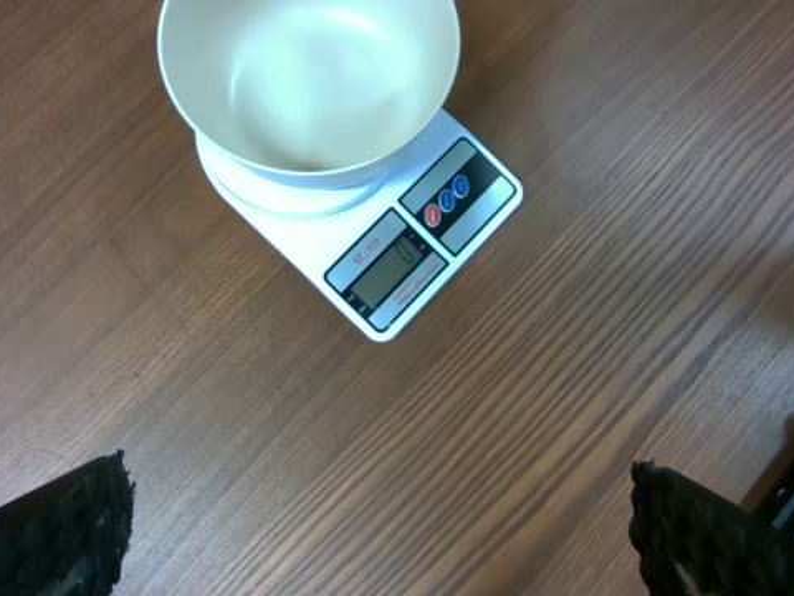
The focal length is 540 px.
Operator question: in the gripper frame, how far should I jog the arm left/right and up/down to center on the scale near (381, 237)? 0.3 in to the left, 2.0 in down
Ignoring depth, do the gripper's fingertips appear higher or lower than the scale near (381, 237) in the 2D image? Lower
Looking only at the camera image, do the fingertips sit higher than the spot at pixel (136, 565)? Yes
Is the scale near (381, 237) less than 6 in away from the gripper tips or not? No
